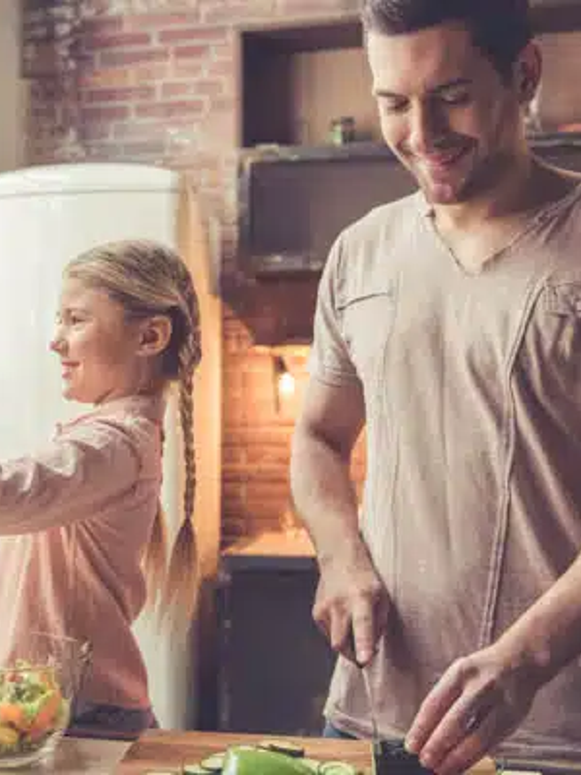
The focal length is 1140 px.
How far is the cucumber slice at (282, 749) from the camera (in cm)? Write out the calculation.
Edges: (260, 743), (305, 755)
Actual size ≈ 4.7 cm
Apparent size = √((305 − 260)² + (755 − 743)²) = 47 px
Distance from the camera = focal length × actual size / apparent size = 1140 × 4.7 / 47 = 114.0 cm
